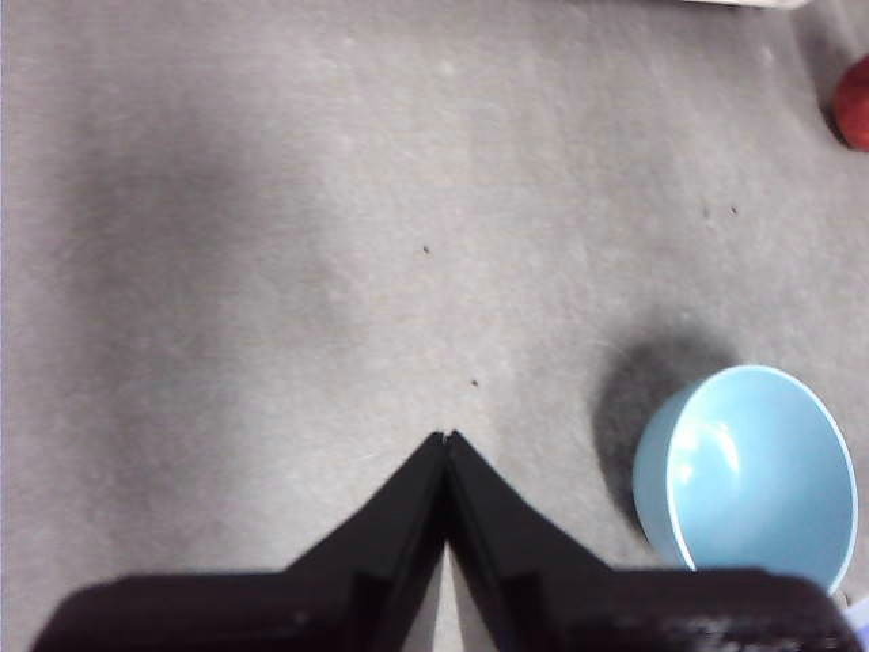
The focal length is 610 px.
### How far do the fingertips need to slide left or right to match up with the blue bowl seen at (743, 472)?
The lateral offset of the blue bowl from the gripper fingertips is 17.1 cm right.

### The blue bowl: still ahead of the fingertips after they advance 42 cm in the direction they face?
no

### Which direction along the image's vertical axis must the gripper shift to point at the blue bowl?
In image space, the end effector points at the blue bowl after moving down.

